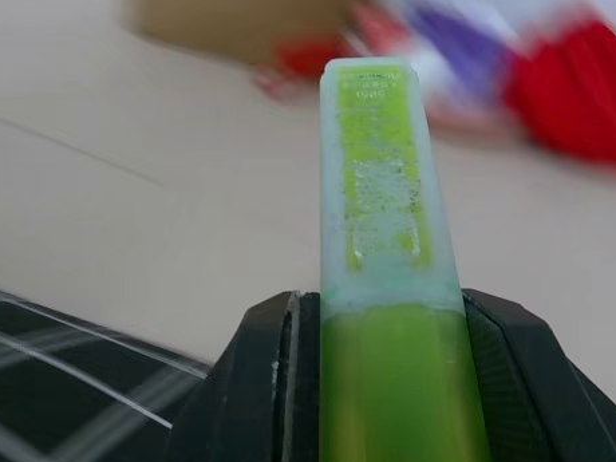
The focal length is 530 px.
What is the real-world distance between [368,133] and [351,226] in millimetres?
26

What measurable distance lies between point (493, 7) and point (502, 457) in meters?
0.569

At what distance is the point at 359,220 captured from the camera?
0.096 metres

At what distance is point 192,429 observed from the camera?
2.41 inches

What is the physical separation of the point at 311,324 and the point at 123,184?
245 millimetres

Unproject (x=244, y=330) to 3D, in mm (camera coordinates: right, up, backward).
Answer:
(-9, -15, -79)

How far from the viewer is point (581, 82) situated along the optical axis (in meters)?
0.408

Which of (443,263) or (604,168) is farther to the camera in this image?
(604,168)

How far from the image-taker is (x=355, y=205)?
0.098 m

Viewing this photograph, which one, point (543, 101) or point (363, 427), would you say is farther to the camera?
point (543, 101)

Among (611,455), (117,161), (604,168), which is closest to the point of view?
(611,455)

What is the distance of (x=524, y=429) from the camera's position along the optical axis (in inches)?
2.40

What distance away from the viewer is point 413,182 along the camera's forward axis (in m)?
0.101

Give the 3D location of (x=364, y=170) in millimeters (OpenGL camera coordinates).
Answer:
(11, 12, -104)

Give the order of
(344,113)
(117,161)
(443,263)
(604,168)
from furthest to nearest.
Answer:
(604,168) > (117,161) > (344,113) > (443,263)

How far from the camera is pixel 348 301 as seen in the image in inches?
3.28

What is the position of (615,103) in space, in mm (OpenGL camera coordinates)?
(240, 99, -405)

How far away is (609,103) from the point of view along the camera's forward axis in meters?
0.404

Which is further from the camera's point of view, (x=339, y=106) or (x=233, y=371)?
(x=339, y=106)

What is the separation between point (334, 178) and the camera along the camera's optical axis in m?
0.105

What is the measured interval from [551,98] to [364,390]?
0.394 meters

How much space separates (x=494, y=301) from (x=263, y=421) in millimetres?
44

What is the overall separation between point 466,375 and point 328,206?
41 mm
